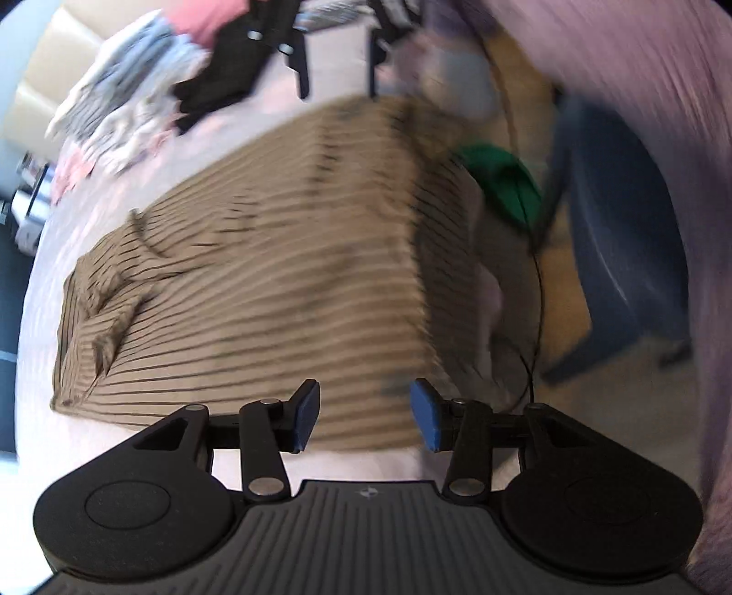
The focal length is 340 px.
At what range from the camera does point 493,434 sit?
86 mm

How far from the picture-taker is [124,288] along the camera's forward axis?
341 mm

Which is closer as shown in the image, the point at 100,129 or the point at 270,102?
the point at 270,102

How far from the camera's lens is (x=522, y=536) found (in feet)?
0.137

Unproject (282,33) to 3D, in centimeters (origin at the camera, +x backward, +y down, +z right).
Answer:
(-19.1, -20.3, -6.5)

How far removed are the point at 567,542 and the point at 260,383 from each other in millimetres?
217

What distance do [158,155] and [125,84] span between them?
186 millimetres

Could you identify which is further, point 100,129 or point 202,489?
point 100,129

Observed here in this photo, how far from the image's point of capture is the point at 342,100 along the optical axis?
10.78 inches

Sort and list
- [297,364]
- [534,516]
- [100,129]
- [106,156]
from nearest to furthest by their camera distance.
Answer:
[534,516], [297,364], [100,129], [106,156]

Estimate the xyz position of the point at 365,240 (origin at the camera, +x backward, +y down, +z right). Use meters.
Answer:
(-0.239, -0.045, -0.002)

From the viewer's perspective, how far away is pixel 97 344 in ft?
1.149

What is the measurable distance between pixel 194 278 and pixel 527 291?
61.9 cm

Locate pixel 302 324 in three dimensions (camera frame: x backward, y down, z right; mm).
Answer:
(-228, 13, -45)

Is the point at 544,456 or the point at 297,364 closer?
the point at 544,456

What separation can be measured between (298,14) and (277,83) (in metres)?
0.172

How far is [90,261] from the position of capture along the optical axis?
404mm

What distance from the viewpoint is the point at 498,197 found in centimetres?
68.2

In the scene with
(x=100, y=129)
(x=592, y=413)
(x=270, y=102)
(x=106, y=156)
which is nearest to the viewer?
(x=270, y=102)

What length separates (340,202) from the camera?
0.244 meters

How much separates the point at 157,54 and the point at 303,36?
535mm

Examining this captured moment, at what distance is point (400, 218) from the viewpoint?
246 mm

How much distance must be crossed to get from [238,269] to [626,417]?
0.734 meters
